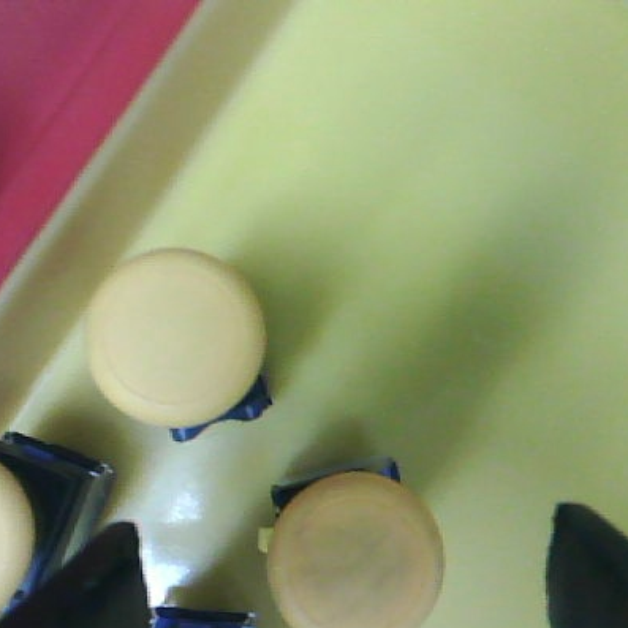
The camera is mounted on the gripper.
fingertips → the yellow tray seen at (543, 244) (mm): 165
